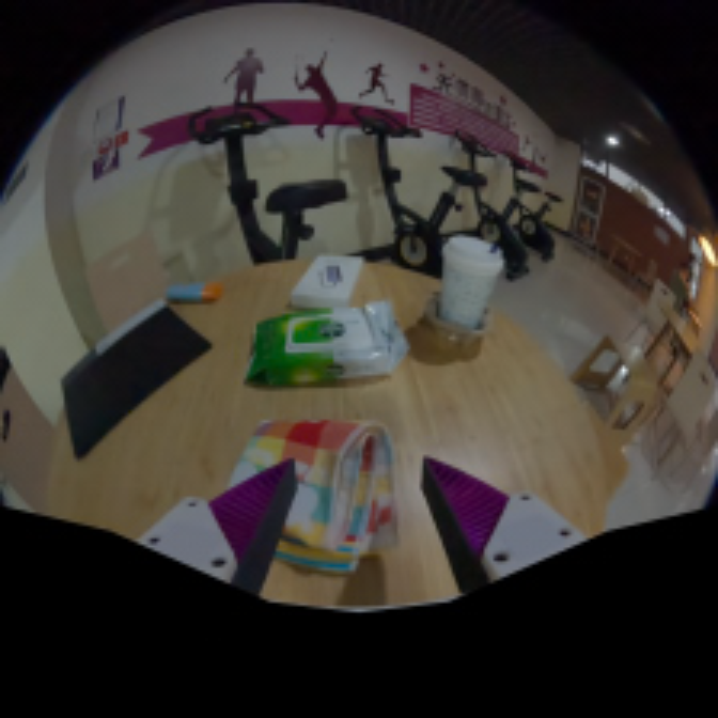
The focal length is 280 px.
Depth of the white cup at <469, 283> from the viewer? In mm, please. Along the camera's viewing axis, the white cup at <469, 283> is 361 mm out.
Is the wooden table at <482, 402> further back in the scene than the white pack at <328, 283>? No
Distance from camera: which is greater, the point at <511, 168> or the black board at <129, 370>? Of the two, the point at <511, 168> and the black board at <129, 370>, the farther is the point at <511, 168>.
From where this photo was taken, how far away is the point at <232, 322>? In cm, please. The range from the camera to the point at <232, 322> is 46.5 cm.
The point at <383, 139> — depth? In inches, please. From where the picture was taken, the point at <383, 139> is about 62.5 in away.
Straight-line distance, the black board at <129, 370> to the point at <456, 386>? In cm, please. The segment joining the black board at <129, 370> and the point at <456, 386> has a length of 52.2 cm.
